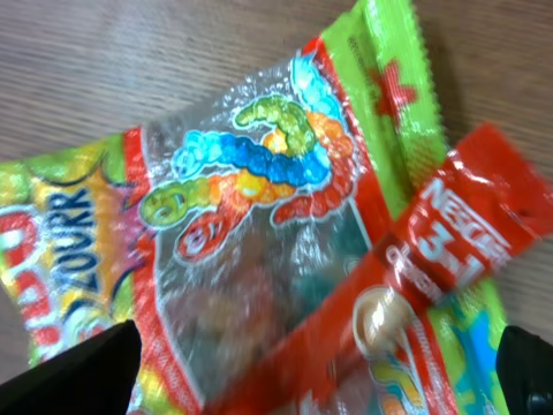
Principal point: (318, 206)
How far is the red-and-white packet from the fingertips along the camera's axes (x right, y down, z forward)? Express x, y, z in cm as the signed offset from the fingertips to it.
(4.2, -3.4, -0.3)
